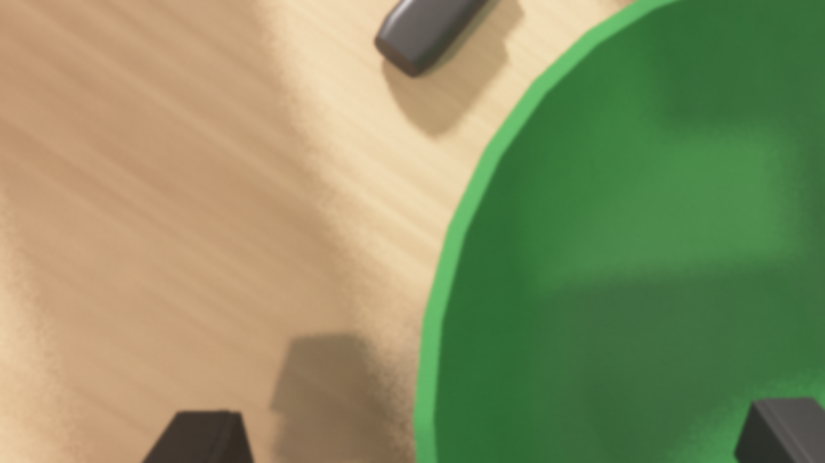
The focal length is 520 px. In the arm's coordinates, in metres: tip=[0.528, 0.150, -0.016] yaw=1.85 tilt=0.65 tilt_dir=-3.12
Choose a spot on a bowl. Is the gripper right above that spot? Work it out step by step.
Bowl: at (691, 292)
Where the gripper would land, going straight down: (487, 424)
Gap right in the picture ≈ 0.064 m
Gap up in the picture ≈ 0.026 m
Picture right, in the arm's axes = (cos(yaw), sin(yaw)) = (cos(1.85), sin(1.85)) = (-0.276, 0.961)
Picture up, in the arm's axes = (-sin(yaw), cos(yaw)) = (-0.961, -0.276)
Move = gap right × picture right + gap up × picture up = 0.064 × (-0.276, 0.961) + 0.026 × (-0.961, -0.276) = (-0.043, 0.054) m
Target = tip + move = (0.528, 0.150) + (-0.043, 0.054) = (0.485, 0.204) m
Length of the move = √((-0.043)² + 0.054²) = 0.069 m
Lined up (within 0.02 m)? 0.069 ≥ 0.02, so no
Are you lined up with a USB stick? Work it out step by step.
USB stick: at (442, 3)
Where the gripper would land, going straight down: (487, 424)
Gap right in the picture ≈ -0.005 m
Gap up in the picture ≈ 0.099 m
Picture right, in the arm's axes = (cos(yaw), sin(yaw)) = (cos(1.85), sin(1.85)) = (-0.276, 0.961)
Picture up, in the arm's axes = (-sin(yaw), cos(yaw)) = (-0.961, -0.276)
Move = gap right × picture right + gap up × picture up = -0.005 × (-0.276, 0.961) + 0.099 × (-0.961, -0.276) = (-0.094, -0.032) m
Target = tip + move = (0.528, 0.150) + (-0.094, -0.032) = (0.434, 0.118) m
Length of the move = √((-0.094)² + (-0.032)²) = 0.099 m
Lined up (within 0.02 m)? 0.099 ≥ 0.02, so no
